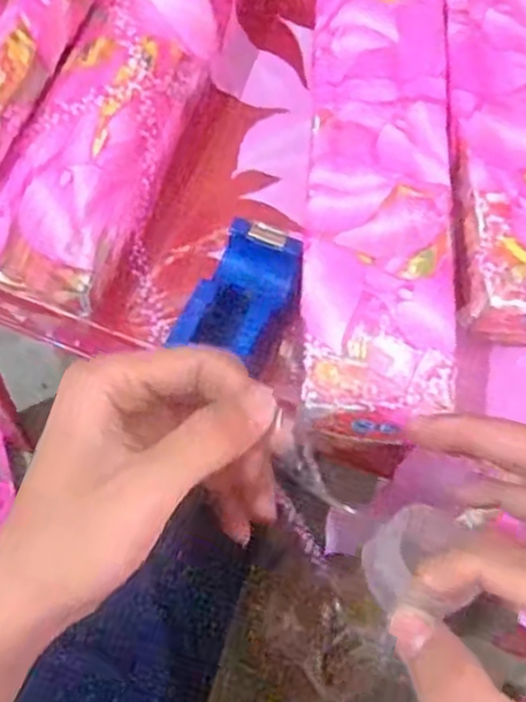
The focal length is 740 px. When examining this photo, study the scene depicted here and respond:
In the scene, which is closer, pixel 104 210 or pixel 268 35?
pixel 104 210

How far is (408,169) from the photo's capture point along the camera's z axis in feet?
1.494

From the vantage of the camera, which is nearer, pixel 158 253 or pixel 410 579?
pixel 410 579

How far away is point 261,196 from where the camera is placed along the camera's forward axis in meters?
0.527

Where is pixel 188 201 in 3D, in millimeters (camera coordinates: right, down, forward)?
(-53, -105, 517)

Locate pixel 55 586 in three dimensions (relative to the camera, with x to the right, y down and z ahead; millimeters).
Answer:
(-72, 81, 254)

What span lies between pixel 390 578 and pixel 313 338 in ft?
0.609

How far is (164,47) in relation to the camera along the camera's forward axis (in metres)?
0.495

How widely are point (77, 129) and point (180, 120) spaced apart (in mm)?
80

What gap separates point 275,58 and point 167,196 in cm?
16.0

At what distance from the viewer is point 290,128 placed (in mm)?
539

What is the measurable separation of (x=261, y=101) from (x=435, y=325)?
25.7cm

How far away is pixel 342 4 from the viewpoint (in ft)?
1.626

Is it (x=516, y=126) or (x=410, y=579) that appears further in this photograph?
(x=516, y=126)

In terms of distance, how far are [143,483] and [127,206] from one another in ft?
0.889

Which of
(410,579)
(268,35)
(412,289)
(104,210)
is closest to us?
(410,579)

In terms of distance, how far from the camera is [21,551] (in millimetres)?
261

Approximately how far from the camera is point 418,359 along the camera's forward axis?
1.360 feet

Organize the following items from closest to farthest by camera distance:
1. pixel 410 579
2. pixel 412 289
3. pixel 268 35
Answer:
pixel 410 579
pixel 412 289
pixel 268 35

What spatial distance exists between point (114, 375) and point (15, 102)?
25.8 cm

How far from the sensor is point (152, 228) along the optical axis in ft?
1.646

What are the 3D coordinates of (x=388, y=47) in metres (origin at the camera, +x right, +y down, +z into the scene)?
(0.081, -0.197, 0.479)

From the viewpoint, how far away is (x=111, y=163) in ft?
1.513
